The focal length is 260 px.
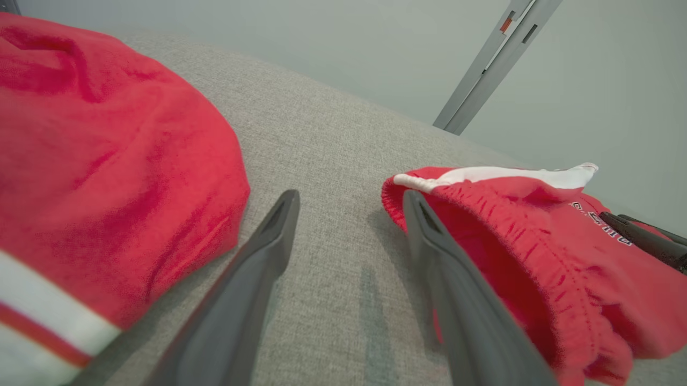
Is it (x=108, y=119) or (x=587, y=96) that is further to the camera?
(x=587, y=96)

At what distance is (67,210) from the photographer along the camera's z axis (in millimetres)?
71

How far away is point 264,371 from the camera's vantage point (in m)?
0.094

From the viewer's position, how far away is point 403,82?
55.1cm

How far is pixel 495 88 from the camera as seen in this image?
0.542 m

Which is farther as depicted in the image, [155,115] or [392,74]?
[392,74]

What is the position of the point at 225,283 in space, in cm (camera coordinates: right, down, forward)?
(-3.0, 2.5, 6.5)

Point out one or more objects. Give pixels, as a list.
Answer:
- elastic waistband (483,225)

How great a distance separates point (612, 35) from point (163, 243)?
73.0 centimetres

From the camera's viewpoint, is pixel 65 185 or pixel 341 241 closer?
pixel 65 185

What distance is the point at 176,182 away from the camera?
10.8cm

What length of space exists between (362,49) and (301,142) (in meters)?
0.408

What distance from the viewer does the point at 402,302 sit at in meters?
0.129

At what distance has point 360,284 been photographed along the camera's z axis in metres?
0.128

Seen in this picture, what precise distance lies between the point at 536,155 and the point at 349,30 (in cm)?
53.1

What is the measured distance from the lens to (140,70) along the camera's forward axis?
148 millimetres

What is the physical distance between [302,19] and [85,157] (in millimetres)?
500

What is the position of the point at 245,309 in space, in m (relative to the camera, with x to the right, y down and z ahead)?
(-0.024, 0.030, 0.063)
